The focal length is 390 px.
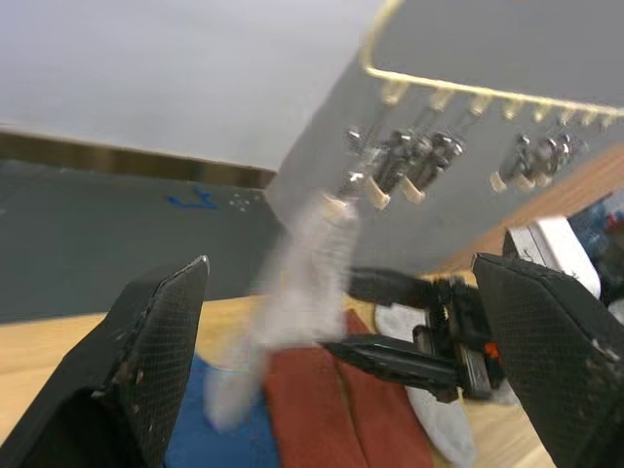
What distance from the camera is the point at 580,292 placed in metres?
0.073

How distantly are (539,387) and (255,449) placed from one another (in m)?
0.248

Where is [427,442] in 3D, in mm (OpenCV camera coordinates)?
(109, 190, 346)

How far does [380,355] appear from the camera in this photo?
0.642 ft

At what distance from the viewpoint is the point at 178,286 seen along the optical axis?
0.268ft

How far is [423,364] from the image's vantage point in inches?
7.92

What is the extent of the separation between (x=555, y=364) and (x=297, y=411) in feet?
0.881

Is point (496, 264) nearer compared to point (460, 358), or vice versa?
point (496, 264)

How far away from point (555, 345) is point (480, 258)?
0.037 metres

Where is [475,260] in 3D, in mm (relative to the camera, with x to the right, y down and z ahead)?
(46, 8, 106)

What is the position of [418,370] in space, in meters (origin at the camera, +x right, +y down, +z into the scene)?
(0.058, 0.072, 0.199)

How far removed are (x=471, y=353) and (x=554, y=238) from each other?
7.9cm

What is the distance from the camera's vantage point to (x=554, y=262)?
0.205 m

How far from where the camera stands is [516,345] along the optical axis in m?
0.084

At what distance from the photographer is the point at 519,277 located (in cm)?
8.3

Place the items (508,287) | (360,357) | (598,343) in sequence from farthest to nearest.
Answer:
(360,357) > (508,287) > (598,343)

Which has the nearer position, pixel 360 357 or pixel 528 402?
pixel 528 402

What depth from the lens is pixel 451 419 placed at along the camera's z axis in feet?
1.234

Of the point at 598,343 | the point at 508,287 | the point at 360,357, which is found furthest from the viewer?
the point at 360,357

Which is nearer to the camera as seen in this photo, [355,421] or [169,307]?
[169,307]

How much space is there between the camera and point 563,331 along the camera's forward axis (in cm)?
6.8

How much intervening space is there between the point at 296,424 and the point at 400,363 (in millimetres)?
141

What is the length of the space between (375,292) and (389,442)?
0.535ft
